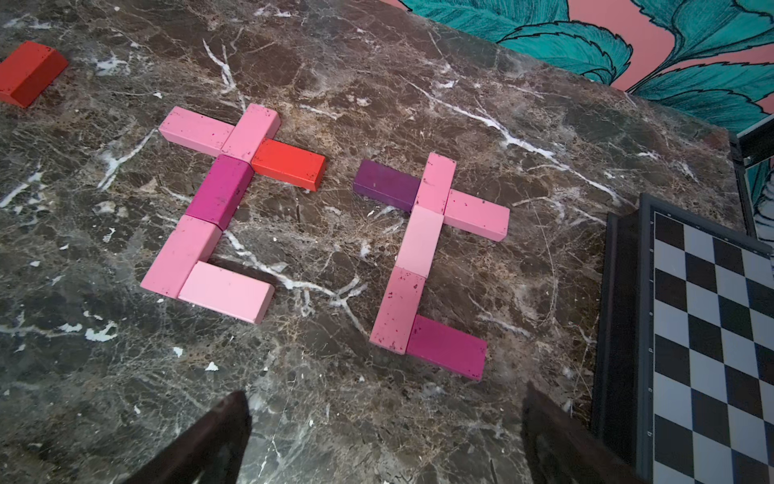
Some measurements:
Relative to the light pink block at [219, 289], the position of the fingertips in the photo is lower.
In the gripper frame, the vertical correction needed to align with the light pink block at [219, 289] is 3.0 centimeters down.
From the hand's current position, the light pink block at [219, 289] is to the left.
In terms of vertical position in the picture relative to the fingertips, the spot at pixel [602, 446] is further down.
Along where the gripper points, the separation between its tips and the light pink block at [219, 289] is 10.8 centimeters.
